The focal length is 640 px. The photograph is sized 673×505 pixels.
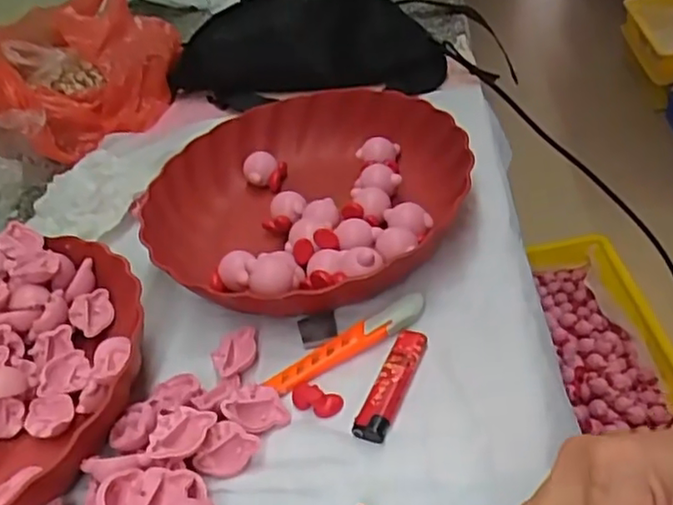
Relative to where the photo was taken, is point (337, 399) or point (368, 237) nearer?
point (337, 399)

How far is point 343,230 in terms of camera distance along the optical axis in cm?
45.5

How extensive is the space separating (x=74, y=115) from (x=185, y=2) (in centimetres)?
34.2

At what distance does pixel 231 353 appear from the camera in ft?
1.372

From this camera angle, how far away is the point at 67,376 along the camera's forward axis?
0.423 meters

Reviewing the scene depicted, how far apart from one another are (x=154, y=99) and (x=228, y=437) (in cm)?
44.3

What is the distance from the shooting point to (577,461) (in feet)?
0.787

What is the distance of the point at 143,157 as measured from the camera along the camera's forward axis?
0.608 meters

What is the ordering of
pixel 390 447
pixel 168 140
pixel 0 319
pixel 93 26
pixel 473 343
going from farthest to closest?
pixel 93 26 > pixel 168 140 > pixel 0 319 > pixel 473 343 > pixel 390 447

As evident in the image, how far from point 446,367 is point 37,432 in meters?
0.248

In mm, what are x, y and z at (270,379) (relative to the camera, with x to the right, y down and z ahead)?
(-41, 79, 399)

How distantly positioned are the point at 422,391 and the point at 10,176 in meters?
0.393

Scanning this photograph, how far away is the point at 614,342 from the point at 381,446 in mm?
923

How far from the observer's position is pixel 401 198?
53.4 centimetres

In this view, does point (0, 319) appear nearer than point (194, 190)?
Yes

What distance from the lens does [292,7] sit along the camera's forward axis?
2.135ft

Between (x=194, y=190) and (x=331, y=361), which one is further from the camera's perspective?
(x=194, y=190)

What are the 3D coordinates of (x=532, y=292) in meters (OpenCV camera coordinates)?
(0.128, 0.026, 0.416)

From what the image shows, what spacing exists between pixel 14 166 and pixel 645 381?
1.031 metres

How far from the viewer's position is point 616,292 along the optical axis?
121.1 cm

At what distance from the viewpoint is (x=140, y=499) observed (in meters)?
0.325

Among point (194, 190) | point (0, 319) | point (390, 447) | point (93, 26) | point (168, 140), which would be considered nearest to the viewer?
point (390, 447)

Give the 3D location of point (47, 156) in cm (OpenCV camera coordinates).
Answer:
(-28.1, -9.4, 63.8)
